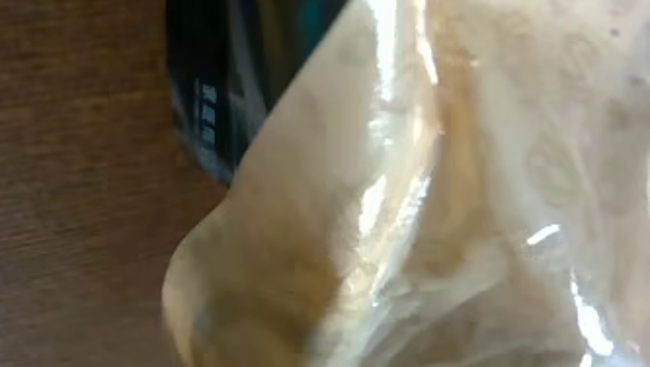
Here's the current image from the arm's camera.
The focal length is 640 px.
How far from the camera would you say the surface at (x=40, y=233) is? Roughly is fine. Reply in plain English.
The surface at (x=40, y=233) sits about 11cm away.
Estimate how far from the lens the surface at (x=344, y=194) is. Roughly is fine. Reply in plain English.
Maybe 11cm.
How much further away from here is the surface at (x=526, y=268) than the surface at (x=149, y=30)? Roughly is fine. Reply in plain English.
Roughly 3cm farther from the camera.
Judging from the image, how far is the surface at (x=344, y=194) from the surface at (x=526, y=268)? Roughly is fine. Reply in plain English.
Around 4cm, point to point.
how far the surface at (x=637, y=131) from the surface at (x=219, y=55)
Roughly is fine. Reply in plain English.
About 9cm.
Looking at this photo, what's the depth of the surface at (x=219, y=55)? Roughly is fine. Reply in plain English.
I'd say 11cm.
